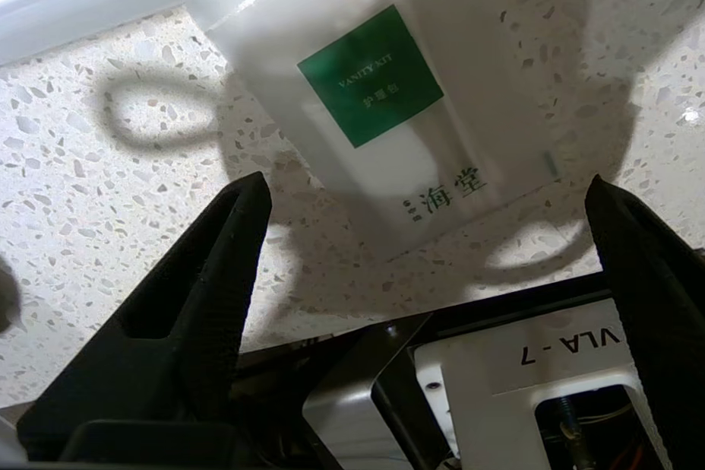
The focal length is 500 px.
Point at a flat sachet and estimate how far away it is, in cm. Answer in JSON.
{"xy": [390, 114], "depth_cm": 14.1}
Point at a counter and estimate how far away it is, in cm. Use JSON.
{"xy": [700, 91], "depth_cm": 14.2}
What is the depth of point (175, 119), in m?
0.14
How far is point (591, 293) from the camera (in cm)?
32.3
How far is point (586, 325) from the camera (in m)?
0.31
